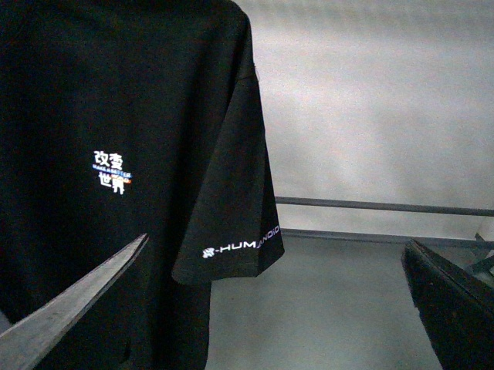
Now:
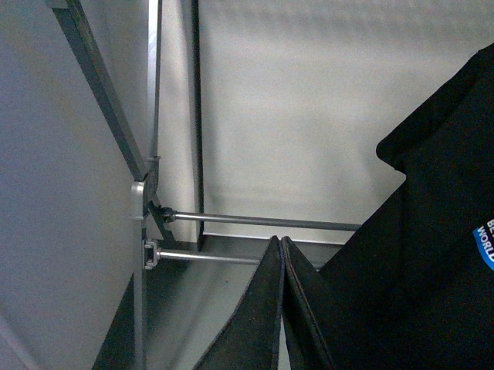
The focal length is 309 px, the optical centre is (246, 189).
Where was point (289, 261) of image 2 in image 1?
on the gripper
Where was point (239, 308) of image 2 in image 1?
on the gripper
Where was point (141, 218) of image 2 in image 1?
hidden
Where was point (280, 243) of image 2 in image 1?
on the gripper
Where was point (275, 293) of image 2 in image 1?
on the gripper
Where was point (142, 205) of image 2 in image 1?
hidden
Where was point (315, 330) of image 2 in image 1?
on the gripper
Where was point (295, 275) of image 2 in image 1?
on the gripper
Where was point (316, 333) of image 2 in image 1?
on the gripper
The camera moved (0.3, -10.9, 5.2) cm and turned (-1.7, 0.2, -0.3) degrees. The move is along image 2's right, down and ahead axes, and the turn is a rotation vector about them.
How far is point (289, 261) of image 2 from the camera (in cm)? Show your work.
Same point in image 1: it moves with the camera, so can't triangulate
Depth by eye: about 8.4 cm
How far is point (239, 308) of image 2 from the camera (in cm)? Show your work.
Same point in image 1: it moves with the camera, so can't triangulate
Depth by eye: about 6.8 cm
